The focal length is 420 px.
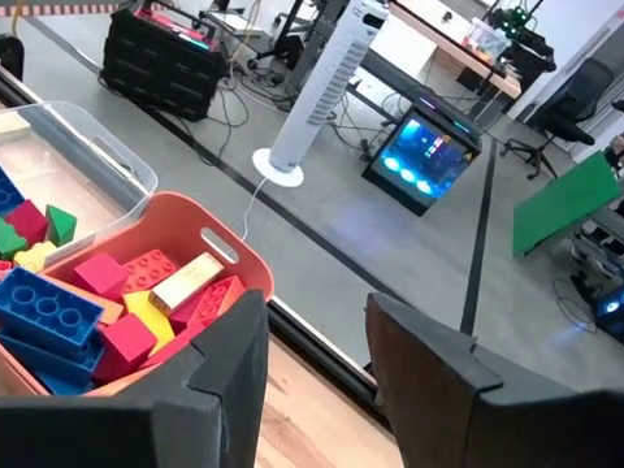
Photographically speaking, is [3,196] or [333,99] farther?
[333,99]

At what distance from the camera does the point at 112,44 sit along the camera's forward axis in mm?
1985

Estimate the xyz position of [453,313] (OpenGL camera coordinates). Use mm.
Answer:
(767, -439, -2373)

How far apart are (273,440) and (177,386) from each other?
346 mm

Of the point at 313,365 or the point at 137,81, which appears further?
the point at 137,81

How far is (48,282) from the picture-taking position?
0.863 ft

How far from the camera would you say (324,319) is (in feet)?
6.032

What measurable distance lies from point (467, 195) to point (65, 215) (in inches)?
145.85

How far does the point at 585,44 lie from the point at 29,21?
17.494ft

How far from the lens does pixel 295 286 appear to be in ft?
6.196

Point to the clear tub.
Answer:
[107,135]

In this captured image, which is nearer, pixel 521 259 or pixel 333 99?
pixel 333 99

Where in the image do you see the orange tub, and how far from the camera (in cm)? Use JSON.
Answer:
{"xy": [207, 232], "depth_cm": 40.3}

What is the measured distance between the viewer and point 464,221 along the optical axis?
3.303m

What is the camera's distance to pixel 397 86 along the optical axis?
2772mm

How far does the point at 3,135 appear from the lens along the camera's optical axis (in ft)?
1.403

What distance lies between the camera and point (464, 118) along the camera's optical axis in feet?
9.204

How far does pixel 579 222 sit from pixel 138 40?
3136 mm

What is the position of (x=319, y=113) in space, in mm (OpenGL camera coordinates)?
(32, 608, -2151)
